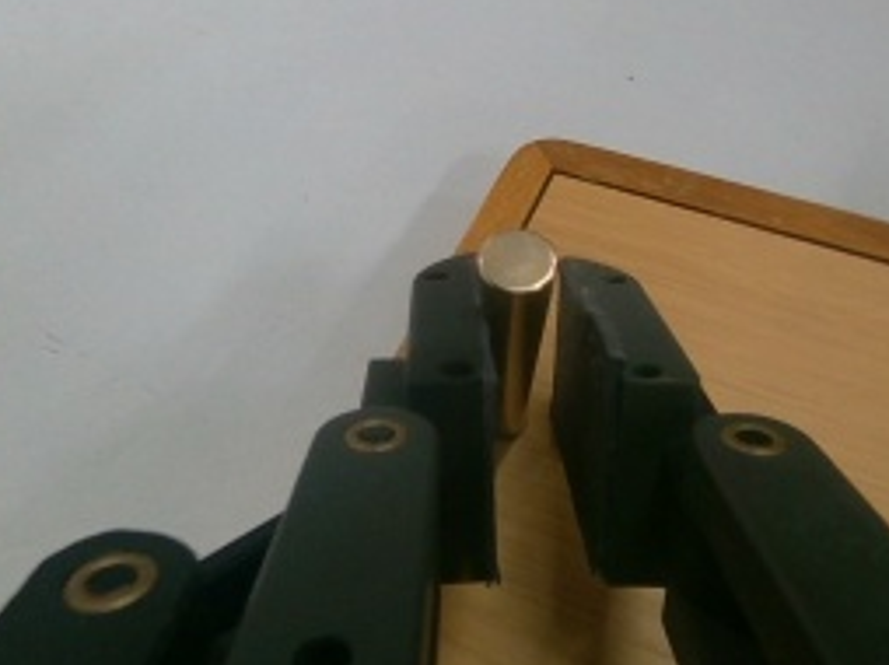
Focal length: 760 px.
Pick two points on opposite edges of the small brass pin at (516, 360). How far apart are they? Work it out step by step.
Physical size: about 2.9 cm
Edges: (516, 229), (516, 435)
Size in pixels = 435 - 229 = 206 px
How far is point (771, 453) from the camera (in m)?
0.069
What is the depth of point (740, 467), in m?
0.067
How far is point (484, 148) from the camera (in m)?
0.167
